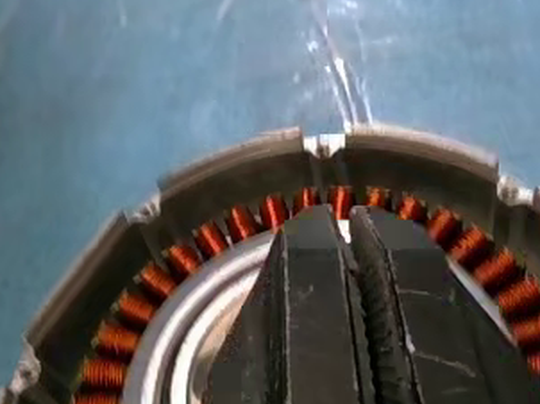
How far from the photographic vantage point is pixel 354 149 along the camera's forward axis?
0.130 meters

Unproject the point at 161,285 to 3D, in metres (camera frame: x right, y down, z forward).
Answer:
(-0.019, 0.015, 0.127)

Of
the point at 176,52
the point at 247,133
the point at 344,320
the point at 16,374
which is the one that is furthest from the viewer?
the point at 176,52

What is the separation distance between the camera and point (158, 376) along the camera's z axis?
0.378 ft

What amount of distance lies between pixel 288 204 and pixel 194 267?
0.072 ft

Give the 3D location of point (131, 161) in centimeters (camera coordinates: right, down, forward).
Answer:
(-3.7, -1.1, 18.8)

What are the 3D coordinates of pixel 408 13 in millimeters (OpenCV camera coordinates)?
(40, -54, 200)

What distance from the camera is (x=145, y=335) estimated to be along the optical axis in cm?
12.1

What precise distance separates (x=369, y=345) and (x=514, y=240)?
61mm

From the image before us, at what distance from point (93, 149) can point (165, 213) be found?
6.9 cm

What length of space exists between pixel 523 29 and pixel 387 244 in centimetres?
12.5

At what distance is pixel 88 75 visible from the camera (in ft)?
0.710

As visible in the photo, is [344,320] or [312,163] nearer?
[344,320]

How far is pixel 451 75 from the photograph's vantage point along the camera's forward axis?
0.592 feet

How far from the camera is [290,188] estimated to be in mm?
136

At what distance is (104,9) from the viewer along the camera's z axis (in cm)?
23.8

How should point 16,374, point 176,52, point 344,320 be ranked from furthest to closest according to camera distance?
point 176,52
point 16,374
point 344,320

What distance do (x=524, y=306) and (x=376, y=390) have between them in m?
0.053

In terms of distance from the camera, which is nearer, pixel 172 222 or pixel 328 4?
pixel 172 222

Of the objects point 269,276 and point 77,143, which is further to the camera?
point 77,143

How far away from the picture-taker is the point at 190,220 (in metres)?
0.136

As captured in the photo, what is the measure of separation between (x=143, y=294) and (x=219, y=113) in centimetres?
7.5

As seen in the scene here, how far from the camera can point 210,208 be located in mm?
136
